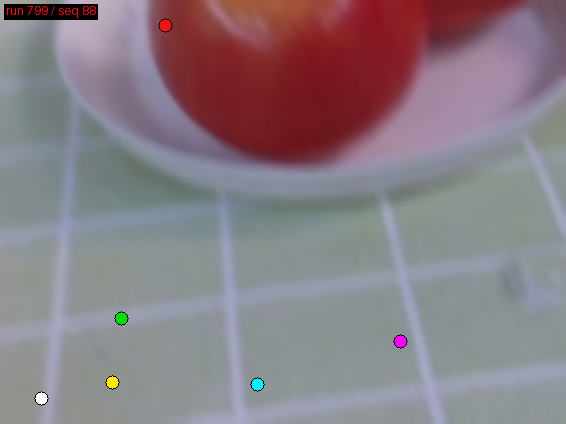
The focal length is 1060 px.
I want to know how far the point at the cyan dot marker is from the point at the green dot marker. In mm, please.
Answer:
46 millimetres
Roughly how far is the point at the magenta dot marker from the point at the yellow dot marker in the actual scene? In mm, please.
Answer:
76 millimetres
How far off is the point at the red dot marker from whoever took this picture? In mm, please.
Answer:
289 millimetres
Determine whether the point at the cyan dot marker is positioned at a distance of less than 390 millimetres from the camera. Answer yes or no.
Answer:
yes
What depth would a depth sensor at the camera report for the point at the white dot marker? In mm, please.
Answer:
279 millimetres
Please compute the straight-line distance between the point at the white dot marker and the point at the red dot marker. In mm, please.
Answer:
104 millimetres
